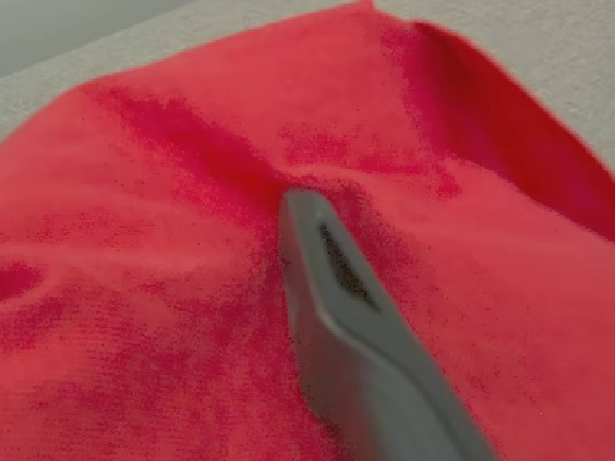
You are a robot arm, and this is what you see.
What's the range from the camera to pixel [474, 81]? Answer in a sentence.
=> It's roughly 0.149 m from the lens.
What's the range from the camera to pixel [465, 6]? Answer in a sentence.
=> It's roughly 0.396 m from the lens.
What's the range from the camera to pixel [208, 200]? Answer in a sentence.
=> It's roughly 0.111 m from the lens.
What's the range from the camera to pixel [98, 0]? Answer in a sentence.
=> It's roughly 0.698 m from the lens.
